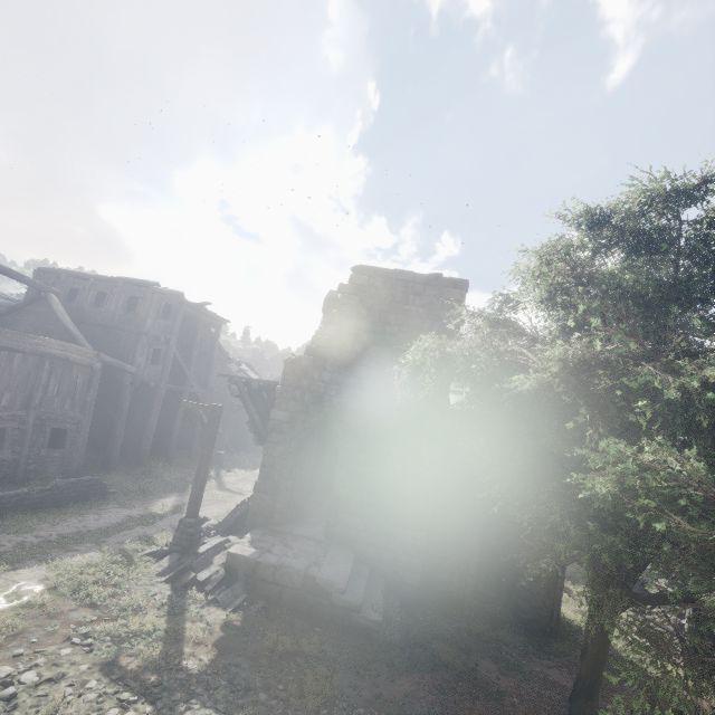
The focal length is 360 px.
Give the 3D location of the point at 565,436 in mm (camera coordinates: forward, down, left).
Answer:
(5473, 1206, -3190)

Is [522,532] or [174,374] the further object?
[174,374]

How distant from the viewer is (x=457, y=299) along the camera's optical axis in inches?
497

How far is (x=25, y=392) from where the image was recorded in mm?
14594

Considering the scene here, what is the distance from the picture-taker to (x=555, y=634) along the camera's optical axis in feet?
38.9

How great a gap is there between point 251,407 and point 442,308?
7.89 m

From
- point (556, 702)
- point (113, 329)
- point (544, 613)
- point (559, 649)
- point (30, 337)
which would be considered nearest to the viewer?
point (556, 702)

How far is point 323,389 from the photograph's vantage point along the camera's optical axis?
12.7 meters

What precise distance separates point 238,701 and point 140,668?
1889mm

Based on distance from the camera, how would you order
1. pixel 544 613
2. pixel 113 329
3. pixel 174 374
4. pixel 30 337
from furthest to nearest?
pixel 174 374 → pixel 113 329 → pixel 30 337 → pixel 544 613

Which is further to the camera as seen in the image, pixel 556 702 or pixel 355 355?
pixel 355 355

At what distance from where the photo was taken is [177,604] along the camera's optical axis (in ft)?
28.1

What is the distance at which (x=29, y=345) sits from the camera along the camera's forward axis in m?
14.5

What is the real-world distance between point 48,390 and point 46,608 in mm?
11098

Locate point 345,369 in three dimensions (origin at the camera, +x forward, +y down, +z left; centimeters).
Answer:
(1275, 42, 42)

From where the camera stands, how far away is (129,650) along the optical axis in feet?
22.3

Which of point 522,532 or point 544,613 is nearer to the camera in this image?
point 544,613

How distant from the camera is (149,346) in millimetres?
20875

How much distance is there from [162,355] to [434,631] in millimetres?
20171

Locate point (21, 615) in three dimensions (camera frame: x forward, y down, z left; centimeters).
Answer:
(709, 511, 666)

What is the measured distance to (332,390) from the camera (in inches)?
500

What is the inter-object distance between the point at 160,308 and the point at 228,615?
1790 centimetres

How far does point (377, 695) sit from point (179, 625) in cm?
444
